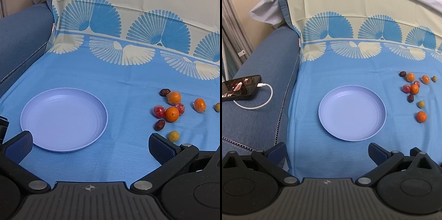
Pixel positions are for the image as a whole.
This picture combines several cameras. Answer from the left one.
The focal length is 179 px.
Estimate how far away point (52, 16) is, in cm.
71.5
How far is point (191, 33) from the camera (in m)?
0.625
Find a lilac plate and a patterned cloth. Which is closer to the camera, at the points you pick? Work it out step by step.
Lilac plate: at (30, 122), depth ≈ 39.2 cm
Patterned cloth: at (140, 15), depth ≈ 65.2 cm
Compare the depths: 39.2 < 65.2
Answer: lilac plate
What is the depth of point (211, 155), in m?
0.076
